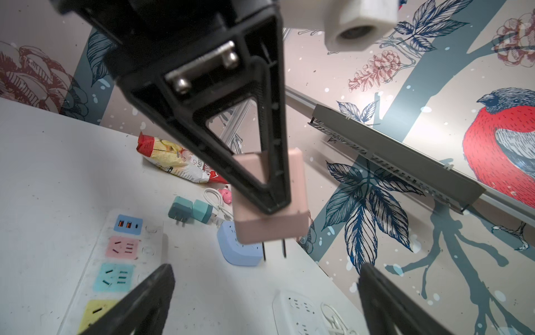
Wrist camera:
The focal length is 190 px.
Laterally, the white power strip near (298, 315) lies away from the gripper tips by 6 cm to the right.
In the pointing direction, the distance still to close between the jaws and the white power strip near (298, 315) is 12 cm.
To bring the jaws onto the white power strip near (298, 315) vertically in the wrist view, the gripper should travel 28 cm down.
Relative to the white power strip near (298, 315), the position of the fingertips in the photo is higher.
